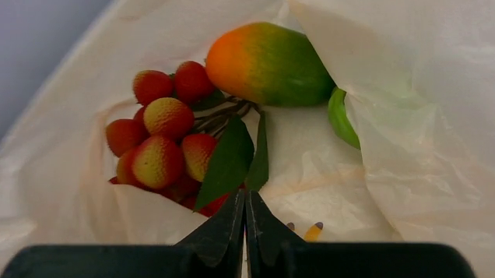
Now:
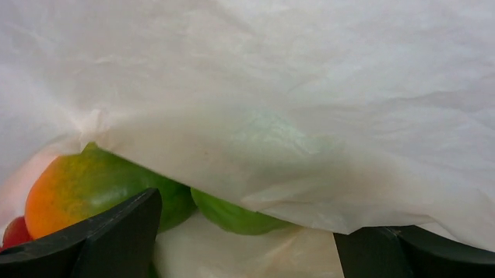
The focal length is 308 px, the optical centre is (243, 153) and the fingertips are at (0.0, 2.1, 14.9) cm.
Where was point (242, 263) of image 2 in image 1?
[337, 164]
